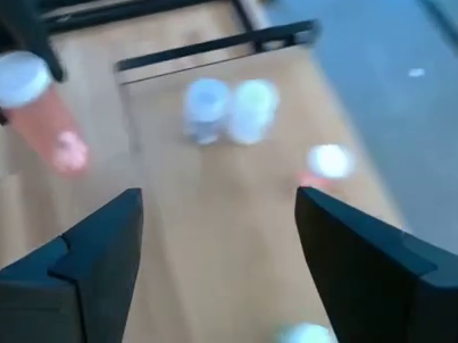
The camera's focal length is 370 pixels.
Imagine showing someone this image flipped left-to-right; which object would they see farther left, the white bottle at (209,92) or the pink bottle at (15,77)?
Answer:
The white bottle
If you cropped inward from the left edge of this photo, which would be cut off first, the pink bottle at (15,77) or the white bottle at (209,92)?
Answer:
The pink bottle
